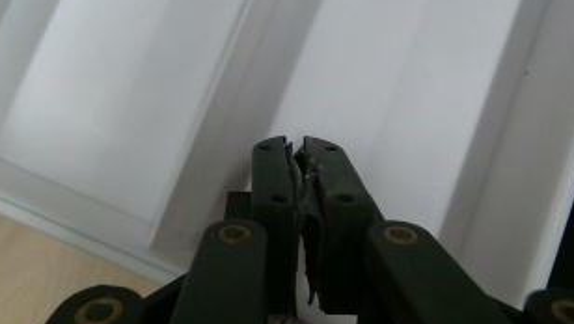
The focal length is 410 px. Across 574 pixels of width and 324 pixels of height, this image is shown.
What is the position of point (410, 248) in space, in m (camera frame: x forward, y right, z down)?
(0.071, 0.021, 0.015)

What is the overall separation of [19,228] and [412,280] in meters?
0.223

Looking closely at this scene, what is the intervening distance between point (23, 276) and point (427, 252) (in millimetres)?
222

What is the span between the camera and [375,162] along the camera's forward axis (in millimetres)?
164

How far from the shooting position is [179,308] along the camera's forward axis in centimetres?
5.6

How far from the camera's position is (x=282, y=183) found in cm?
8.9

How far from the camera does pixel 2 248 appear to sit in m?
0.211

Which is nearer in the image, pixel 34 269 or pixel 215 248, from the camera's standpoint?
pixel 215 248

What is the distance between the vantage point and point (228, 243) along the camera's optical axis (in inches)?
2.77

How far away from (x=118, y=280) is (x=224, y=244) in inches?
6.67

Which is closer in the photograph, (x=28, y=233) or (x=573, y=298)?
(x=573, y=298)

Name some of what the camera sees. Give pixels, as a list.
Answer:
- white tray (127, 69)

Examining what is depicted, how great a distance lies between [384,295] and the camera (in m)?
0.067

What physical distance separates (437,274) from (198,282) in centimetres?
3.7

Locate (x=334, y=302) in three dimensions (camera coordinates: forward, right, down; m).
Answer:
(0.084, 0.010, 0.029)

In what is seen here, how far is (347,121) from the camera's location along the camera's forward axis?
164 millimetres

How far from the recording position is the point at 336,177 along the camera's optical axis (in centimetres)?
9.0
